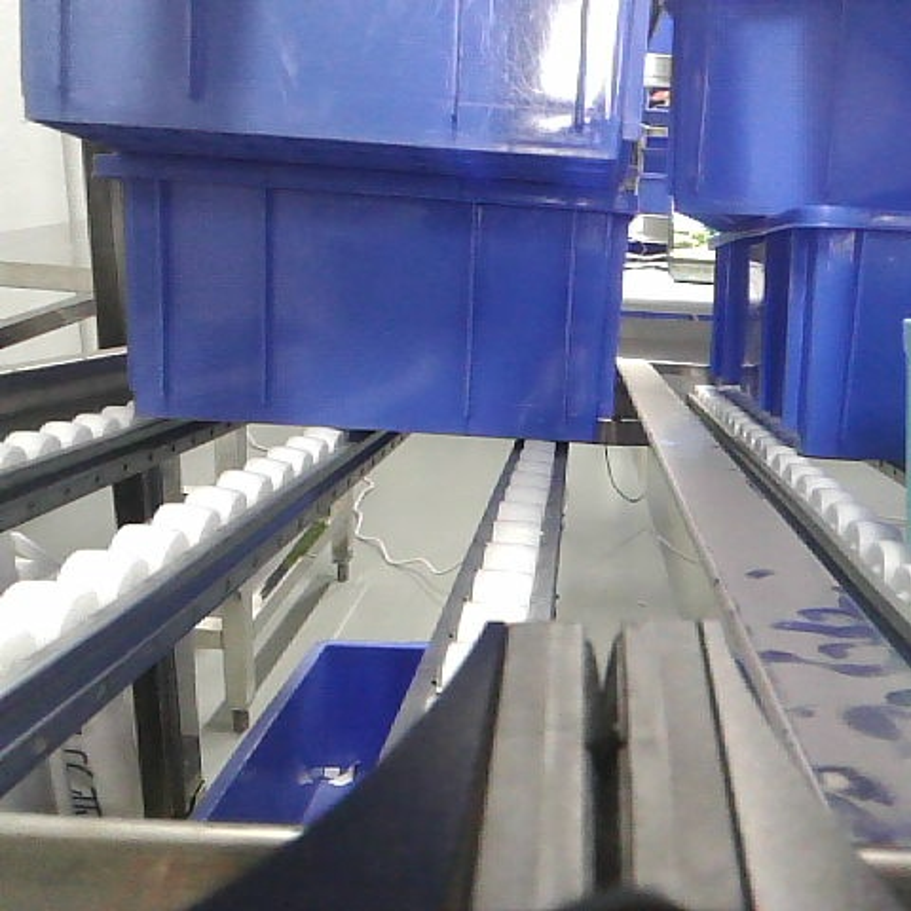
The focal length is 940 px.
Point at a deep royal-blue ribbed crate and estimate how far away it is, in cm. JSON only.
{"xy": [306, 295], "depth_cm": 62.9}
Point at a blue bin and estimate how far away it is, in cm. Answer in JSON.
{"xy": [520, 90], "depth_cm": 53.7}
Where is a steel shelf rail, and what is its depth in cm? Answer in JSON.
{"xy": [78, 672], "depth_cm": 30.8}
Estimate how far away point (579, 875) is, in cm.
7.0
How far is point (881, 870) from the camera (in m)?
0.19
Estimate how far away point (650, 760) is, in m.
0.08
